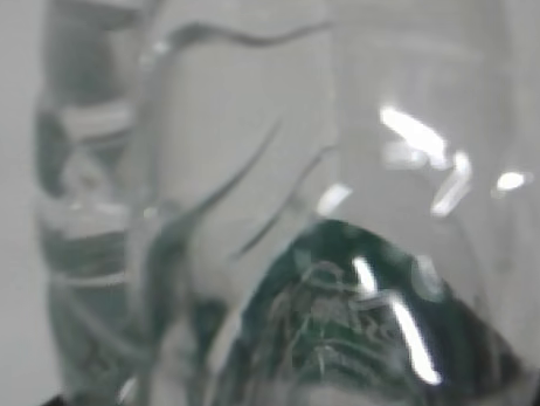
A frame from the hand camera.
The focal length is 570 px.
Input: Estimate how far the spot at pixel <7, 226> lies from the spot at pixel <15, 8> in the physical scene.
Output: ~10.8 centimetres
Input: Roughly how far is the spot at pixel <0, 87> from the spot at pixel <30, 85> in the actual scene?
Output: ~2.0 centimetres
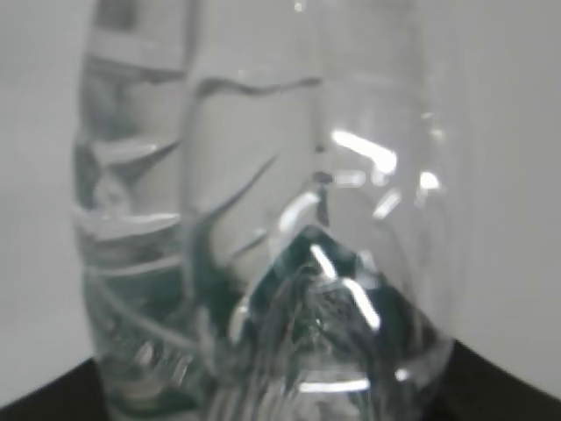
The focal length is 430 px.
Input: Estimate how far the spot at pixel <489, 31> lies from the spot at pixel <39, 240> in the physical scene.
Output: ~37.7 centimetres
Input: Roughly how far is the spot at pixel <63, 366> from the spot at pixel <500, 67> in the actual scene?
Output: ~39.4 centimetres
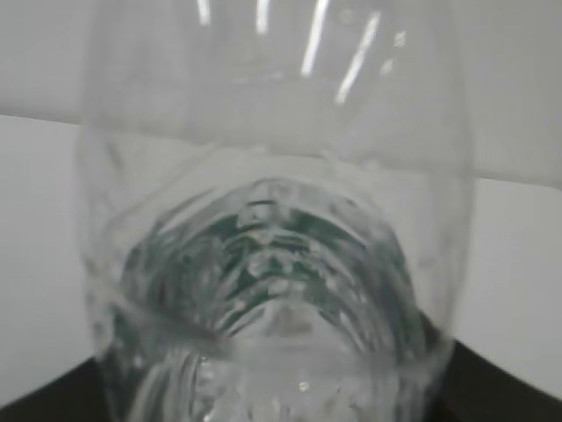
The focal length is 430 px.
Input: Estimate how far the spot at pixel <477, 27> lies from the spot at pixel <462, 249> in the physical scene.
Output: ~20.8 centimetres
Input: Roughly how far is the spot at pixel <42, 31> from the spot at pixel <485, 333> in the actual scene?
Output: ~53.0 centimetres
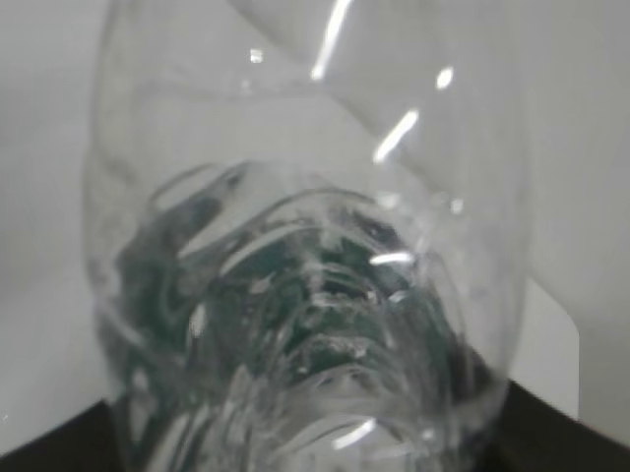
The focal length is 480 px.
Input: Estimate how far the spot at pixel <74, 191> lies from the spot at pixel <557, 282> in the physical scene.
Output: ~47.6 centimetres
Input: Roughly how far is the spot at pixel <91, 78> from the spot at pixel <586, 311> in the actual scene?
Output: ~52.6 centimetres
